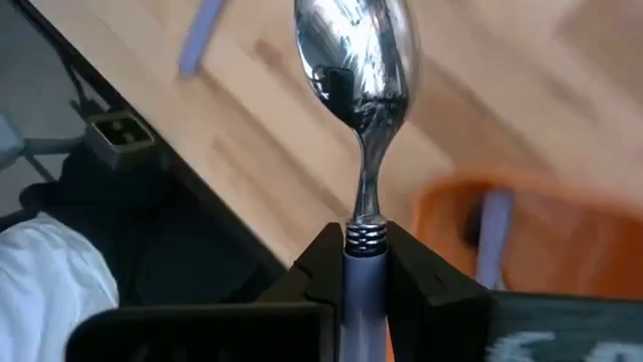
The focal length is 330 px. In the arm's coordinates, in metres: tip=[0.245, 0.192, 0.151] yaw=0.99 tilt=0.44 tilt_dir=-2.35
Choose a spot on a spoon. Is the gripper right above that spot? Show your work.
Spoon: at (356, 39)
Spot straight below the gripper: (430, 153)
Offset right in the image ≈ -0.001 m
Offset up in the image ≈ 0.060 m
Image right, in the arm's axes = (cos(yaw), sin(yaw)) = (cos(0.99), sin(0.99)) = (0.549, 0.836)
Image up, in the arm's axes = (-sin(yaw), cos(yaw)) = (-0.836, 0.549)
Move = offset right × image right + offset up × image up = -0.001 × (0.549, 0.836) + 0.060 × (-0.836, 0.549) = (-0.051, 0.032) m
Target = tip + move = (0.245, 0.192) + (-0.051, 0.032) = (0.194, 0.224) m
Distance to move = √((-0.051)² + 0.032²) = 0.060 m
Lined up (within 0.02 m)? 0.060 ≥ 0.02, so no
